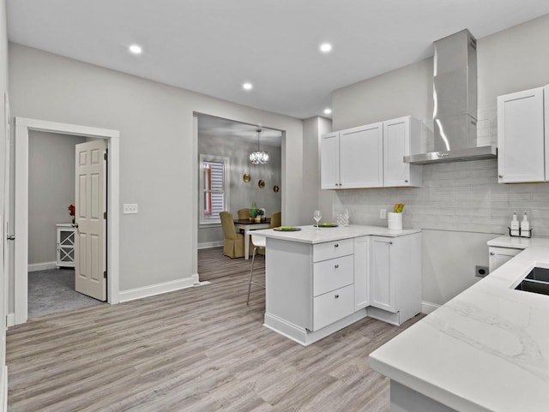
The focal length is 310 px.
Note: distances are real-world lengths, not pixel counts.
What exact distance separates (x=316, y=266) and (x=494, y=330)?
6.05 feet

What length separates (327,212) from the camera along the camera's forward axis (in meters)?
5.46

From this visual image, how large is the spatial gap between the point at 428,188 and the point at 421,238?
571 mm

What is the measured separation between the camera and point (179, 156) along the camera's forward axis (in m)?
4.30

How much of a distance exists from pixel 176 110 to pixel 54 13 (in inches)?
68.1

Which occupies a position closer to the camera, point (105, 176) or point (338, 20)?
point (338, 20)

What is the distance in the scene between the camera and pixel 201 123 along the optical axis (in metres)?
6.52

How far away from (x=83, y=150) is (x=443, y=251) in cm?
456

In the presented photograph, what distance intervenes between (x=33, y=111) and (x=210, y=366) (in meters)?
3.11

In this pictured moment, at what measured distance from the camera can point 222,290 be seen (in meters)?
4.22

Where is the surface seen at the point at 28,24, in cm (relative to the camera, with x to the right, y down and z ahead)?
(-225, -166, 280)

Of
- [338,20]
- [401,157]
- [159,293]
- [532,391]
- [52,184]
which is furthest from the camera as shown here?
[52,184]

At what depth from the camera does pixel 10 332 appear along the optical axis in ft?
9.43

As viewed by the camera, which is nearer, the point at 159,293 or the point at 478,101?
the point at 478,101

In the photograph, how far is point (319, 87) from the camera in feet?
14.1

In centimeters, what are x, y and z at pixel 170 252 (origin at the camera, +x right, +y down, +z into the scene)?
(-143, 64, 421)

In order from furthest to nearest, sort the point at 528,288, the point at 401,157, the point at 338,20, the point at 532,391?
the point at 401,157 → the point at 338,20 → the point at 528,288 → the point at 532,391

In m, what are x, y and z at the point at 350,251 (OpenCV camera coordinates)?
(0.74, 0.44, 2.96)

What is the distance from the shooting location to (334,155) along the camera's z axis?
12.9ft

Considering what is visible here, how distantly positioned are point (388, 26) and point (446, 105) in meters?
0.97

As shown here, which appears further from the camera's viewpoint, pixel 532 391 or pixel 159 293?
pixel 159 293

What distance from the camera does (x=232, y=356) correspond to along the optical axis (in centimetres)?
245

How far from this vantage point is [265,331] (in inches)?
114
